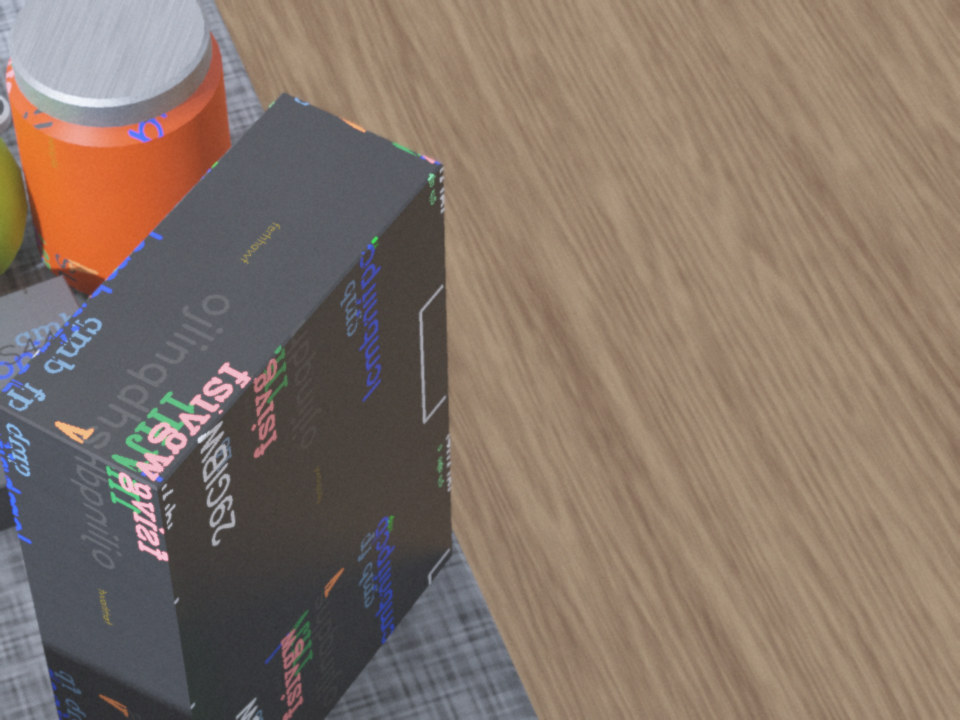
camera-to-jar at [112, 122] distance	1069 mm
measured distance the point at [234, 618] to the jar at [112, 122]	240 mm
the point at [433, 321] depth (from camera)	954 mm
